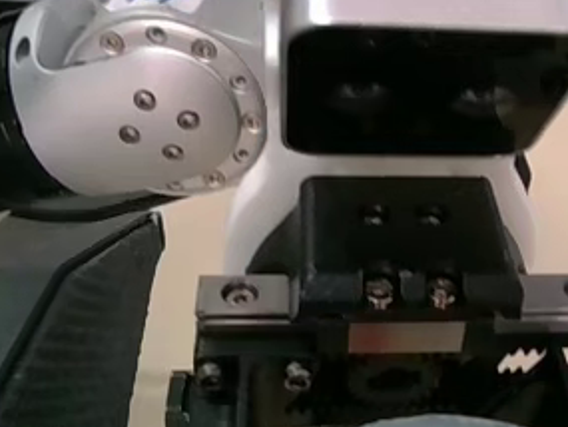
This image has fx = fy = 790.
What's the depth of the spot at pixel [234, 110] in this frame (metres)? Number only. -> 0.183
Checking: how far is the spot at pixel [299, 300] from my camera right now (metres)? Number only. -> 0.115
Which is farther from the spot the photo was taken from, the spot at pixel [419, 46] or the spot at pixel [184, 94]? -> spot at pixel [184, 94]
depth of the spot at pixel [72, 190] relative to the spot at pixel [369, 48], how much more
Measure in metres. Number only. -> 0.120
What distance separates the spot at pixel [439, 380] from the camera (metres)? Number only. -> 0.125
